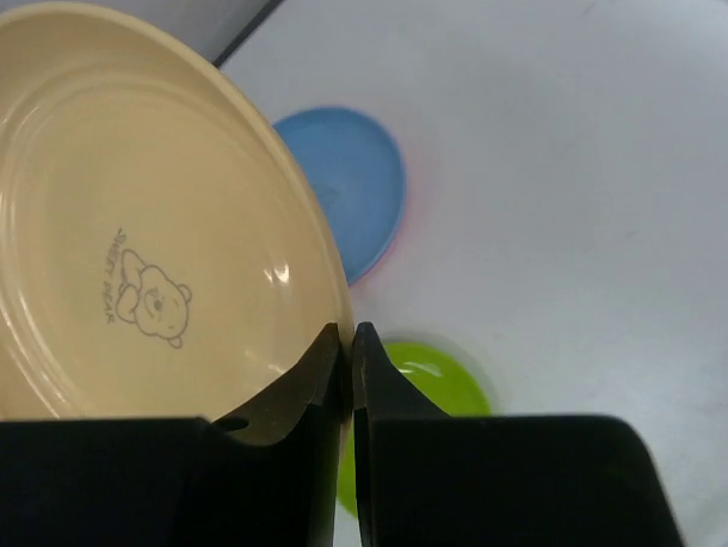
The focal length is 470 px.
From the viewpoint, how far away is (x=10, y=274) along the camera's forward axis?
0.207 metres

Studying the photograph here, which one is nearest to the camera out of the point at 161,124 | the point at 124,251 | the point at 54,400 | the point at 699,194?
the point at 161,124

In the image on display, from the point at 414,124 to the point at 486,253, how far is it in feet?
0.493

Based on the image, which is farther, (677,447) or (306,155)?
(306,155)

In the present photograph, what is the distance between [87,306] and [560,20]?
45.7 centimetres

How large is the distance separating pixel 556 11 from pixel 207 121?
41.5 centimetres

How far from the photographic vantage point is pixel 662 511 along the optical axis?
3.1 cm

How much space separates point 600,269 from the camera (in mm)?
374

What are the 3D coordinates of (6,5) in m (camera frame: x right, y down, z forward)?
(-0.358, -0.269, 0.471)

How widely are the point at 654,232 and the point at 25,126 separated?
40.6 centimetres

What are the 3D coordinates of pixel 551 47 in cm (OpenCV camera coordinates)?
(17.4, -21.0, 43.2)

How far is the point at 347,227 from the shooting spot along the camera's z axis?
0.450 meters

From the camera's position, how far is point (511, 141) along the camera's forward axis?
1.392ft

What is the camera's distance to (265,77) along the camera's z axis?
0.544m

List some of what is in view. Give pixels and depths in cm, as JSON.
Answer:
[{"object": "lime green plate", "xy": [431, 382], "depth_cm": 39.3}, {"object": "cream-yellow plate", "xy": [140, 221], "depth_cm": 18.2}, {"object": "blue plate", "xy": [343, 185], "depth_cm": 46.3}]

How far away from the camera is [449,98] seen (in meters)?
0.456

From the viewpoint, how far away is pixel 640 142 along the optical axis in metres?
0.386

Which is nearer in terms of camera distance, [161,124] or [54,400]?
[161,124]
